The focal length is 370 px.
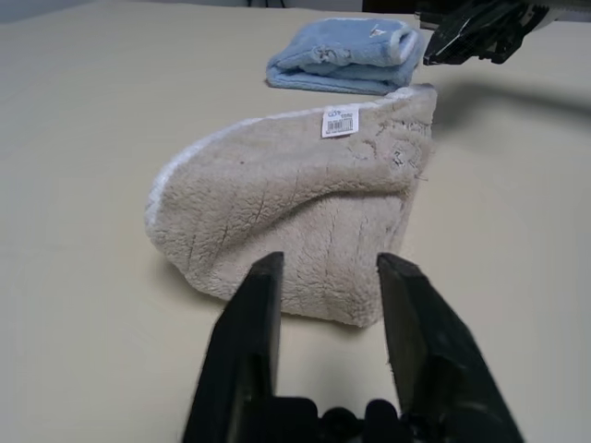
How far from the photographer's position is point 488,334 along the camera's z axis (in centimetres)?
18.7

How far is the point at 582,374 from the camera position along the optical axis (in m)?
0.17

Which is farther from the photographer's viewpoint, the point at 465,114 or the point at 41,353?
the point at 465,114

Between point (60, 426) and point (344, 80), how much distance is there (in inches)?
15.63

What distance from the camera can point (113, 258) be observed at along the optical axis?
24.2 cm

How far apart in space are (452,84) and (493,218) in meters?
0.23

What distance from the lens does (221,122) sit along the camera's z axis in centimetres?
38.0

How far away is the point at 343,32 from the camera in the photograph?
41.6 centimetres

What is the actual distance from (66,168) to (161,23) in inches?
20.51

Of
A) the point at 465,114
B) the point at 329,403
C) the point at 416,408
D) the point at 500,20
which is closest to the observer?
the point at 416,408

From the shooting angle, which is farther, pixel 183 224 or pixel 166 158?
pixel 166 158

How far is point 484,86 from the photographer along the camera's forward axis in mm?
406

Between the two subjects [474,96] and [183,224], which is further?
[474,96]

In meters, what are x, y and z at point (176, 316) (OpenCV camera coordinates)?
(-0.065, 0.050, 0.201)

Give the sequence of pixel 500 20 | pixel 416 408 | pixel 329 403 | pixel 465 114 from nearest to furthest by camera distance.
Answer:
pixel 416 408
pixel 329 403
pixel 500 20
pixel 465 114

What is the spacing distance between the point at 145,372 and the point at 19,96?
18.79 inches

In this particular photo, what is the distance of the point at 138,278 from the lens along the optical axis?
0.23 metres

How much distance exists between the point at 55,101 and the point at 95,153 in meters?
0.17

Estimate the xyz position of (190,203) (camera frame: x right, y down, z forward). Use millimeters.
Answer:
(-52, -11, 182)

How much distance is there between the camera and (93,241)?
257mm

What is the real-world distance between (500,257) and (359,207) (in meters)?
0.10

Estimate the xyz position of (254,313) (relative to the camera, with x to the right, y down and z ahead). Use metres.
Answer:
(-0.009, 0.020, 0.082)

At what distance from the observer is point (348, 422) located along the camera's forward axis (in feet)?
0.21
